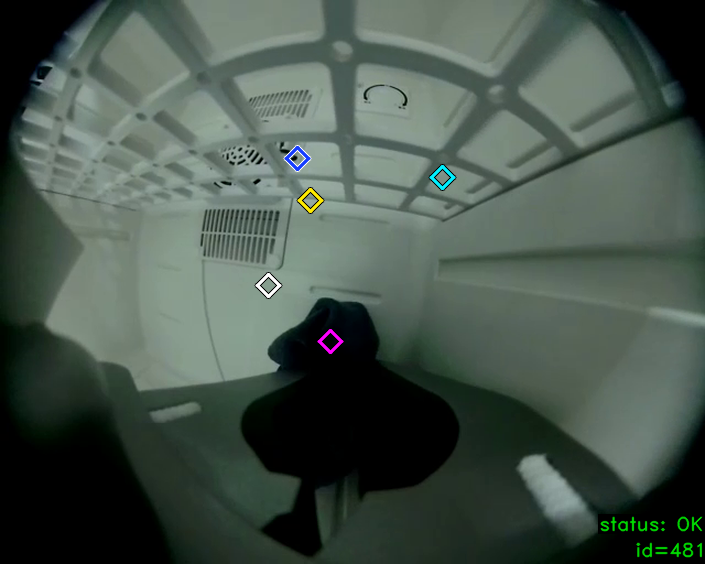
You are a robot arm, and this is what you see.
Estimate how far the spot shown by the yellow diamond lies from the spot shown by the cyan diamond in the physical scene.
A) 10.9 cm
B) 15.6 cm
A
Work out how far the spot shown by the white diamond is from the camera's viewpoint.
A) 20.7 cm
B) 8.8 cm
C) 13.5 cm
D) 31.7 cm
C
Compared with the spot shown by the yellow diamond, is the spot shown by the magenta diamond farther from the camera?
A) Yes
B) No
B
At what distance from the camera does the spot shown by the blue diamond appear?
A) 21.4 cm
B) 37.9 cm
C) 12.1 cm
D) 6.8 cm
C
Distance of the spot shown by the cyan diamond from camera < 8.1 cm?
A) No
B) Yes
A
